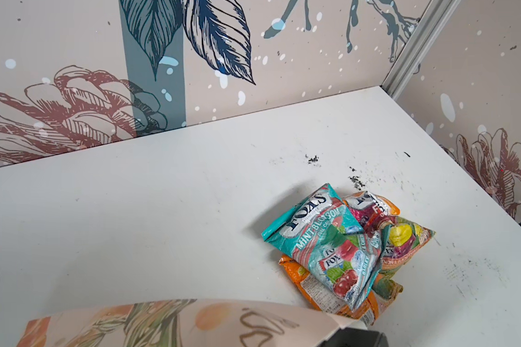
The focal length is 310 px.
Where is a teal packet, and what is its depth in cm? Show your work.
Pixel: (319, 234)
Edge pixels: (294, 207), (376, 273)
Size in pixels = sqrt((376 - 294)^2 + (273 - 207)^2) = 105 px
Real size: about 13.4 cm
Depth = focal length * real size / size in pixels = 310 * 13.4 / 105 = 39.6 cm
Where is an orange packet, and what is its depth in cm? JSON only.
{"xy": [385, 290], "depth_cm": 41.0}
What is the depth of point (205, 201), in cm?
46.3
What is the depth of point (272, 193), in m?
0.503
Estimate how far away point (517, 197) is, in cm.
66.1
